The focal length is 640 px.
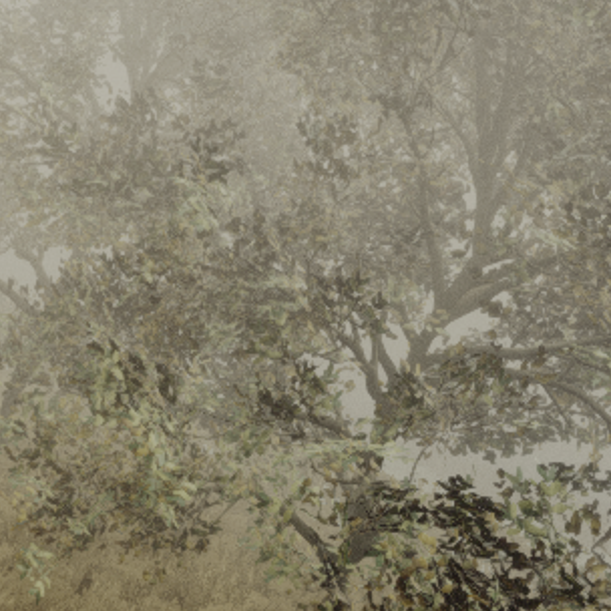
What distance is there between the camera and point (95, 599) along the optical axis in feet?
27.9

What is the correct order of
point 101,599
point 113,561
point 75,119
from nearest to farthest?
point 101,599 < point 113,561 < point 75,119

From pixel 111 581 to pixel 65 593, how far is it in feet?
2.62

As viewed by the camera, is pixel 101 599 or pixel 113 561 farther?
pixel 113 561

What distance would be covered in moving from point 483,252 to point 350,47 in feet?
14.7

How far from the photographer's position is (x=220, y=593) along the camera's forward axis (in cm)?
976

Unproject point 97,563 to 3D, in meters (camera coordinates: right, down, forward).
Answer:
(-3.09, 3.75, 9.53)

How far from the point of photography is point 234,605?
9.71 m

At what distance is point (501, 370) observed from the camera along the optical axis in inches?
252

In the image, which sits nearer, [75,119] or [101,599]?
[101,599]

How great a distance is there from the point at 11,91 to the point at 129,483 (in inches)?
371

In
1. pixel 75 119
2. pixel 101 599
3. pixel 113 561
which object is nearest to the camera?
pixel 101 599

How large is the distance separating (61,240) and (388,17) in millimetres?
10477

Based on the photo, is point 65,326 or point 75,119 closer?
point 65,326

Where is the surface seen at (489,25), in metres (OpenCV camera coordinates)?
(2.60, -4.05, 9.16)

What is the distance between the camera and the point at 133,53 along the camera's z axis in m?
12.7

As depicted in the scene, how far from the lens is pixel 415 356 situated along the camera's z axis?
932 cm

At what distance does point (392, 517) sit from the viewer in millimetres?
6583

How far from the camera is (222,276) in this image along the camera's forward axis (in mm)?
7944

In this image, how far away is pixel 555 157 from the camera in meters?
7.78

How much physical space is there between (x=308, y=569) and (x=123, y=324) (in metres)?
4.27

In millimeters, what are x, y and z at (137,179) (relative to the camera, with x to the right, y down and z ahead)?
(-2437, -1831, 8981)

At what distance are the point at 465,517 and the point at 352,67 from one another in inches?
264
